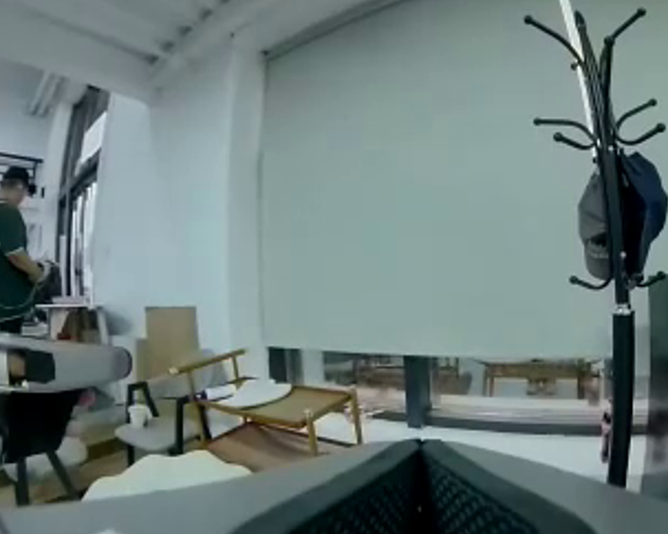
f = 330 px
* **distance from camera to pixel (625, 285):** 0.5 meters.
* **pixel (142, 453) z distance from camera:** 1.3 meters.
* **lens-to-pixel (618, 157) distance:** 0.5 meters.
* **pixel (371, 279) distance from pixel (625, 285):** 1.0 meters.
